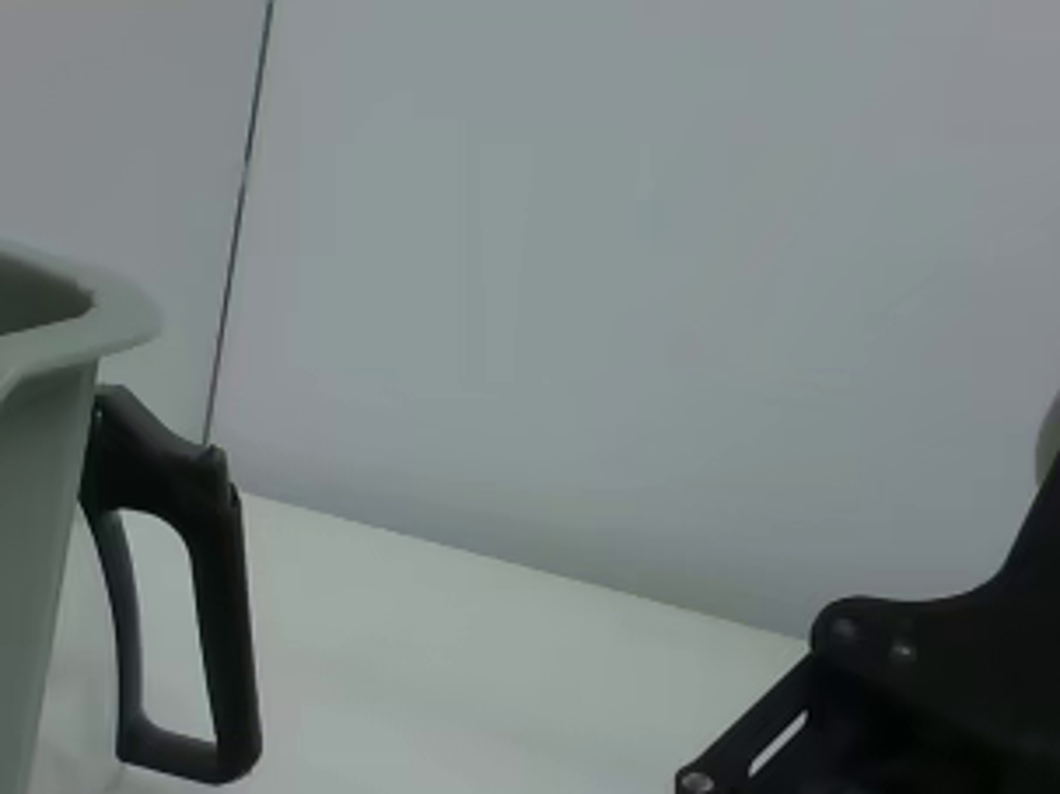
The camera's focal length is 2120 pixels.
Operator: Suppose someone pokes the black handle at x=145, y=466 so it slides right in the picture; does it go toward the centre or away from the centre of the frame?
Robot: Toward the centre
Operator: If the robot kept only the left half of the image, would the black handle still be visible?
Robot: Yes
